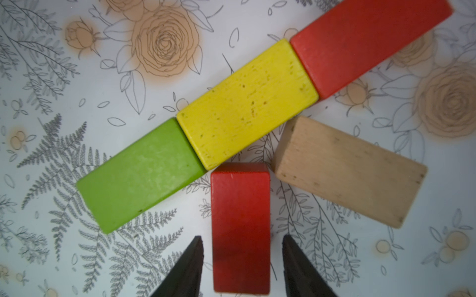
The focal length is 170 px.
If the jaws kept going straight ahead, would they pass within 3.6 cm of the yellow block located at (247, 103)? no
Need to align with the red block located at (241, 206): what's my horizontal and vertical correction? The in-plane displacement between the gripper axis and the red block located at (241, 206) amounts to 0 cm left and 3 cm up.
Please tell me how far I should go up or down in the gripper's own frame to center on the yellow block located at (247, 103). The up/down move of the end effector in its own frame that lines it up with the yellow block located at (247, 103) is 7 cm up.
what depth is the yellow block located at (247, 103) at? In this image, the depth of the yellow block located at (247, 103) is roughly 8 cm.
